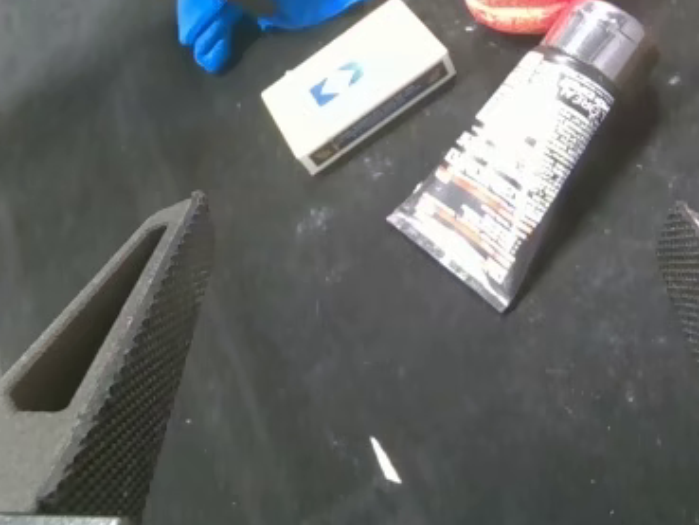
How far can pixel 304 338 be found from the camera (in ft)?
0.978

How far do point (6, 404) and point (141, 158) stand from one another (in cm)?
35.7

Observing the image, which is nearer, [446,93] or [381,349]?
[381,349]

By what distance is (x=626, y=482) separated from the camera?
21.1 cm

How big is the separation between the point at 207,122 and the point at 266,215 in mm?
97

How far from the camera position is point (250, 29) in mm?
418

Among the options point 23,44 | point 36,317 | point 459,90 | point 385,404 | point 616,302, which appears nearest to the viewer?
point 616,302

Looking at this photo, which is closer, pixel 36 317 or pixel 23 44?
pixel 36 317

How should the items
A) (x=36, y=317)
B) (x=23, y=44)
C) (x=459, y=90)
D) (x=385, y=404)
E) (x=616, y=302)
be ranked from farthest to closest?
(x=23, y=44) → (x=36, y=317) → (x=459, y=90) → (x=385, y=404) → (x=616, y=302)

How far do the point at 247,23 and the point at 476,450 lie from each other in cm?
31.6

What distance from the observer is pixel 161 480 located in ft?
0.982

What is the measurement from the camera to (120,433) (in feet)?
0.283

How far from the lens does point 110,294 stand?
0.330ft

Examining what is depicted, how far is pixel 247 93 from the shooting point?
1.301 feet

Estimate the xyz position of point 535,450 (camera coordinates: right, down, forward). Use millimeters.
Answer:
(70, 71, 229)

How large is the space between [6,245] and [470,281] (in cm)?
33.7

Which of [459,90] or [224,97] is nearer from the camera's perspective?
[459,90]

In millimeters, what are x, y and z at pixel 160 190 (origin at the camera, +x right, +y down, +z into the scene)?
(-118, -45, 392)

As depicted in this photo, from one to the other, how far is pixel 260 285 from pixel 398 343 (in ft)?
0.289

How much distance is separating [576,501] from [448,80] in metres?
0.216

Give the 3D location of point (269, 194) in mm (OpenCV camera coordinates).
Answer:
(-44, -38, 349)

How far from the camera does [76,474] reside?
0.075 m

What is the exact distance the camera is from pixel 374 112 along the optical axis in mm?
324
